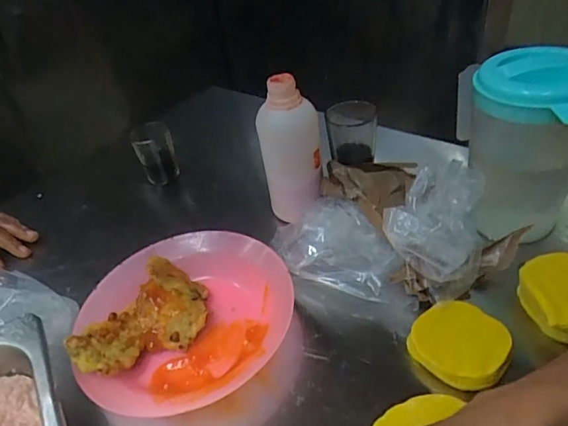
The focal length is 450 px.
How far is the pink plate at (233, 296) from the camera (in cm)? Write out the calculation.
Edges: (74, 323), (291, 323)
Real size ≈ 21.9 cm
Size in pixels = 291 − 74 = 217 px
Depth = focal length × real size / size in pixels = 450 × 21.9 / 217 = 45.4 cm
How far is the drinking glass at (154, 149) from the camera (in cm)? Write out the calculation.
Edges: (143, 123), (170, 181)
Real size ≈ 9.7 cm
Size in pixels = √((170 − 143)² + (181 − 123)²) = 64 px
Depth = focal length × real size / size in pixels = 450 × 9.7 / 64 = 68.2 cm
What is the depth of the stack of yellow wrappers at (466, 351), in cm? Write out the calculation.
Edges: (417, 317), (504, 372)
Real size ≈ 9.1 cm
Size in pixels = √((504 − 417)² + (372 − 317)²) = 103 px
Depth = focal length × real size / size in pixels = 450 × 9.1 / 103 = 39.8 cm
